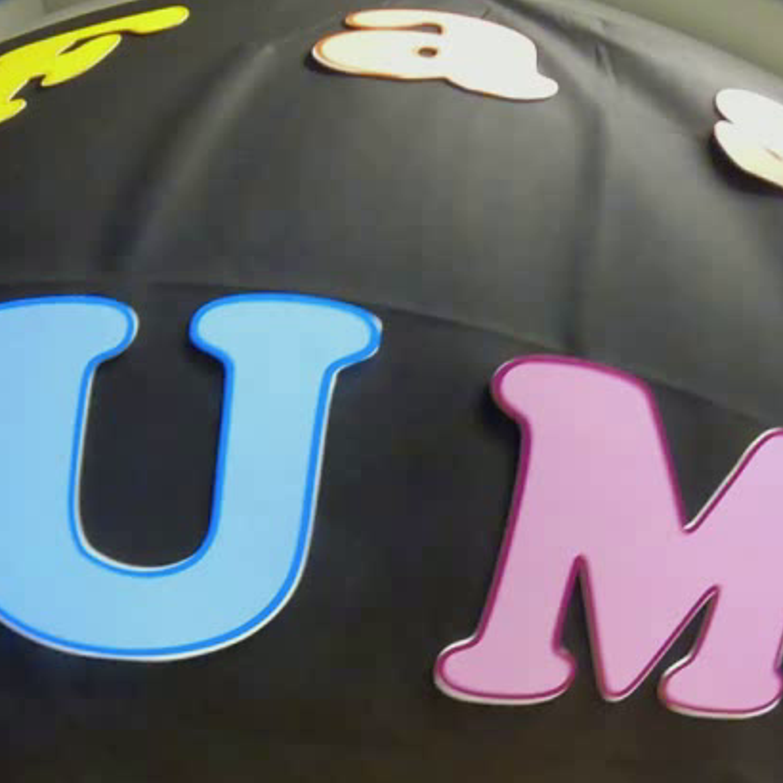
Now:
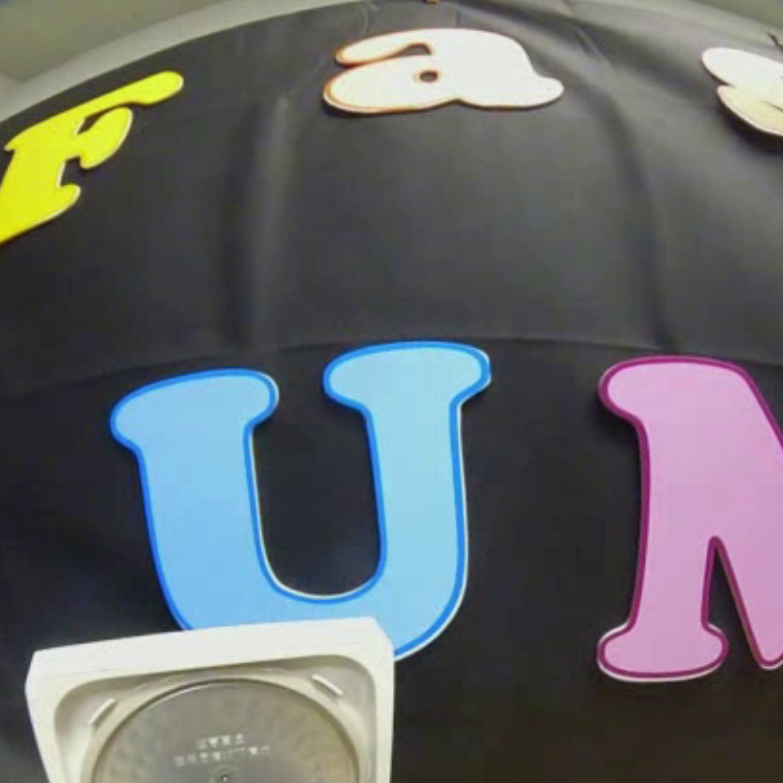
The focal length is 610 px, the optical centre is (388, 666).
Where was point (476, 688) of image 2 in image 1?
[298, 692]
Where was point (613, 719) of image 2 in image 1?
[442, 738]
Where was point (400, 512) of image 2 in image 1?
[241, 481]
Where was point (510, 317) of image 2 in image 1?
[417, 291]
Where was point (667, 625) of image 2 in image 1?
[515, 644]
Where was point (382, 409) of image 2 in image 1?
[248, 363]
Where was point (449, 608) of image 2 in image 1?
[279, 597]
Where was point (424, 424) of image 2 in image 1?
[292, 387]
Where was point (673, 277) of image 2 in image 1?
[598, 284]
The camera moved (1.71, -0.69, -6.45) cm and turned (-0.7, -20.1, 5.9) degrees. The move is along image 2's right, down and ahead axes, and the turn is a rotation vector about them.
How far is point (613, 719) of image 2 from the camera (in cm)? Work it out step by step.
Same point in image 1: (442, 738)
Lens distortion: too large to triangulate
Estimated depth ~ 53.3 cm
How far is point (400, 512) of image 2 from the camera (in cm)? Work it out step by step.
Same point in image 1: (241, 481)
Lens distortion: too large to triangulate
Estimated depth ~ 48.0 cm
